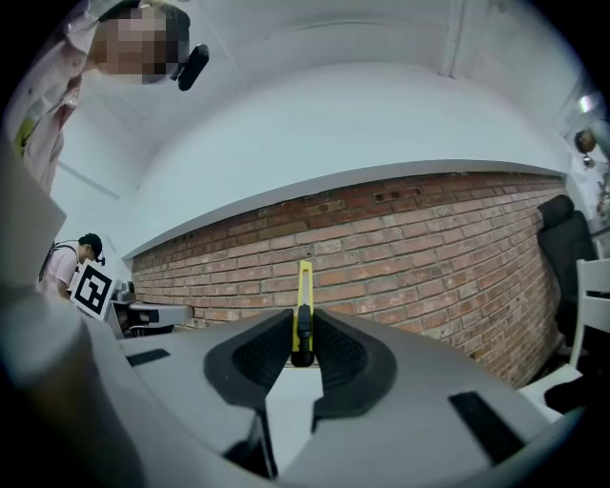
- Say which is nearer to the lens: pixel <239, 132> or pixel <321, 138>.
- Pixel <321, 138>.
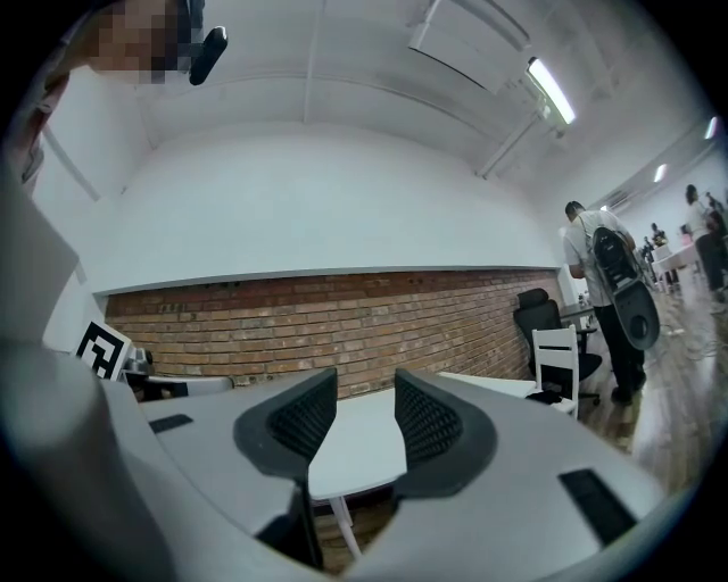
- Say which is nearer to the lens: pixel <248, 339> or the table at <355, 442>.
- The table at <355, 442>.
